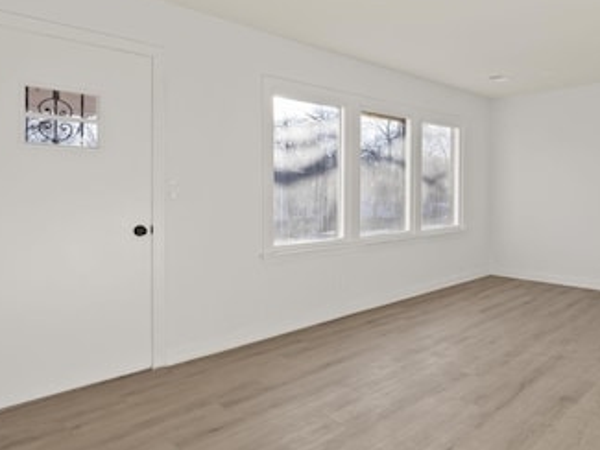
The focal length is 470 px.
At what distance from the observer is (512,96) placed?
6.00m

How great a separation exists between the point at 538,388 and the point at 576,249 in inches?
134

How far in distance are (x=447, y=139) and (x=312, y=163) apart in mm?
2326

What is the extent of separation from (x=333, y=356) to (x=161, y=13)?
279 centimetres

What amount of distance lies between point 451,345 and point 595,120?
3615mm

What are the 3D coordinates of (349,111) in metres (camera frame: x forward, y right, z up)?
(4.73, 0.54, 1.16)

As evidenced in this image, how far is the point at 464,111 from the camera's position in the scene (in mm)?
5906

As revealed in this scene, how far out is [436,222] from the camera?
232 inches

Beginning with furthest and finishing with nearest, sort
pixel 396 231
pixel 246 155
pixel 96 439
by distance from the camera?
1. pixel 396 231
2. pixel 246 155
3. pixel 96 439

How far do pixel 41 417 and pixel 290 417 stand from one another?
54.6 inches

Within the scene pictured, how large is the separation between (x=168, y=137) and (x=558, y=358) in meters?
3.30

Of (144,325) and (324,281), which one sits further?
(324,281)

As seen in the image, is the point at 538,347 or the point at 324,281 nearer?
the point at 538,347

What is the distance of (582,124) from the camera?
5.24 m

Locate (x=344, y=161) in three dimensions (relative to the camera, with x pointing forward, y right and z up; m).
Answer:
(4.78, 0.49, 0.66)

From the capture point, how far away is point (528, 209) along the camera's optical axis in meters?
5.94

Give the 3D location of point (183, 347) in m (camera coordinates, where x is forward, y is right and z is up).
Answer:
(3.86, -0.78, -0.89)

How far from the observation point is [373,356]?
3.59 m

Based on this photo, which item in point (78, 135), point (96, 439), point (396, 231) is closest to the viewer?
point (96, 439)

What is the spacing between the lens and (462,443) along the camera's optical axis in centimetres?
231

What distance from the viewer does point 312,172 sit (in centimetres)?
460

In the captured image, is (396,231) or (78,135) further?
(396,231)

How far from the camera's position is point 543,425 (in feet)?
7.76
